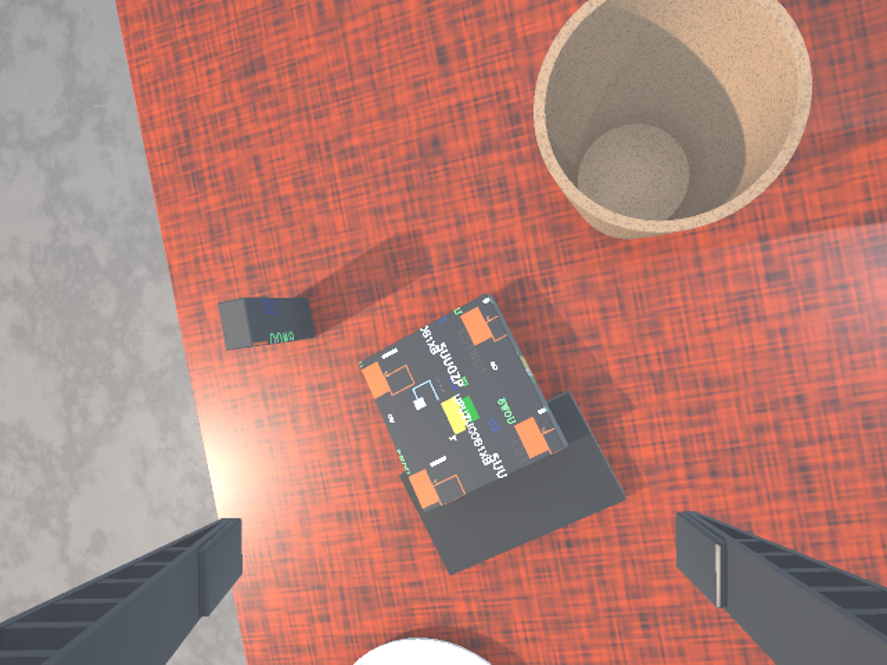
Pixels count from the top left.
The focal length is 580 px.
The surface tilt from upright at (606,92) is 5°.
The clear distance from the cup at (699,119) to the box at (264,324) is 185 mm.
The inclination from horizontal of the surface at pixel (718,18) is 85°.
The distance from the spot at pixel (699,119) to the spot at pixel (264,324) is 270 mm.
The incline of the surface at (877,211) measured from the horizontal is 0°.
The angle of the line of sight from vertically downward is 13°.
